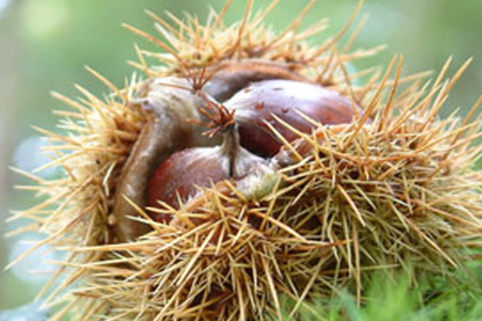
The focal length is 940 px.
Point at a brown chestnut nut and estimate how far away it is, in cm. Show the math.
Location: (286, 110)
Edges: (235, 120), (352, 102)
Size in the image = √((352 − 235)² + (120 − 102)²) = 118 px
Actual size ≈ 2.3 cm
Depth = focal length × actual size / size in the image = 940 × 2.3 / 118 = 18.3 cm
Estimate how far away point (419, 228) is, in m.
0.169
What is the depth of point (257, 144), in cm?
18.2
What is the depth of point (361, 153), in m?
0.167
